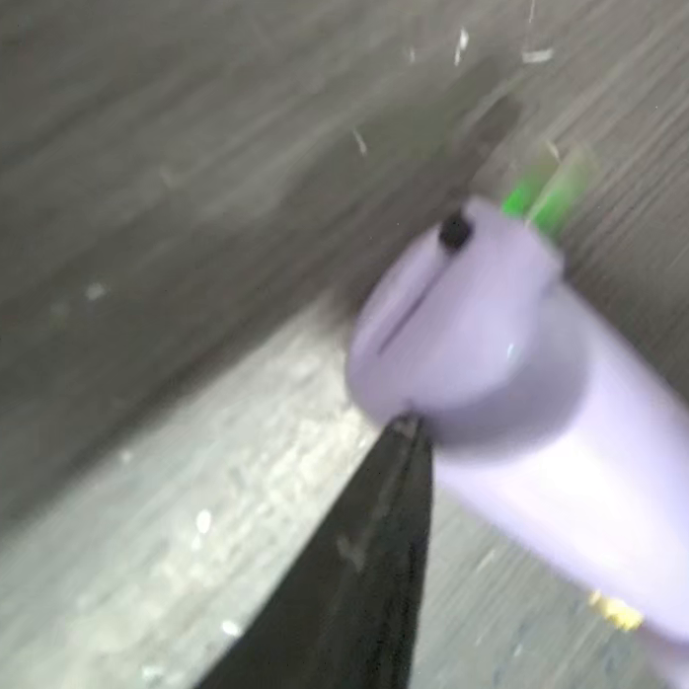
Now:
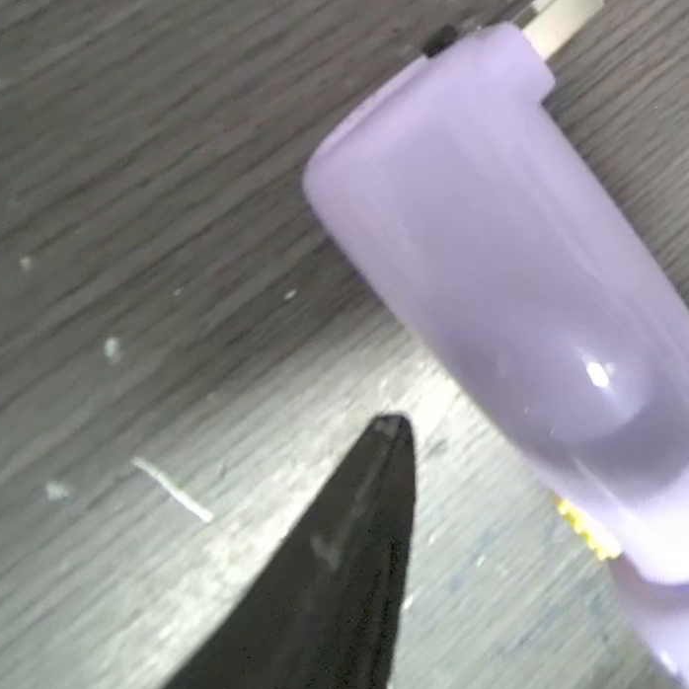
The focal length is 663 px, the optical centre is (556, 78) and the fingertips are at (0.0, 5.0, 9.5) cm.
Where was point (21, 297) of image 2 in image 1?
[121, 493]
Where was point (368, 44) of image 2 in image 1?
[429, 203]
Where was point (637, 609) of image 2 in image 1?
[658, 659]
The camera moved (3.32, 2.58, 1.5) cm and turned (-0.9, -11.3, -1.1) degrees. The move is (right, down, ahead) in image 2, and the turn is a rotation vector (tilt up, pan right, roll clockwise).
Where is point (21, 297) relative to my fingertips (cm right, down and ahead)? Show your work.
Match in image 1: (121, 493)
Lens distortion: small
Corrected for the turn = (121, 493) rotated by (0.9, 11.3, 1.1) degrees = (285, 432)
Shift in x = 285 − 21 = 264 px
Pixels from centre = 285 − 556 = -271 px
Depth = (focal length × move right − pixels from centre × move ahead) / shift = (663 × 3.32 − (-271) × 1.5) / 264 = (2201.16 − (-406.5)) / 264 = 2607.66 / 264 = 9.9 cm
Right of the camera ≈ -8.0 cm
Down from the camera ≈ 3.1 cm
Offset = (right, down, depth) − fingertips = (-8.0, 3.1, 9.9) − (0.0, 5.0, 9.5) = (-8.0, -1.9, 0.4) cm
If I closed now, would that point be between the fingertips? no
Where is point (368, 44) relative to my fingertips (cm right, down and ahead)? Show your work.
Match in image 1: (429, 203)
Lens distortion: small
Corrected for the turn = (429, 203) rotated by (0.9, 11.3, 1.1) degrees = (559, 189)
Shift in x = 559 − 368 = 191 px
Pixels from centre = 559 − 556 = 3 px
Depth = (focal length × move right − pixels from centre × move ahead) / shift = (663 × 3.32 − 3 × 1.5) / 191 = (2201.16 − 4.5) / 191 = 2196.66 / 191 = 11.5 cm
Right of the camera = (x − centre x) × depth / focal length = (368 − 556) × 11.5 / 663 = -3.3 cm
Down from the camera = (y − centre y) × depth / focal length = (44 − 78) × 11.5 / 663 = -0.6 cm
Offset = (right, down, depth) − fingertips = (-3.3, -0.6, 11.5) − (0.0, 5.0, 9.5) = (-3.3, -5.6, 2.0) cm
If I closed now, would that point be between the fingertips? no
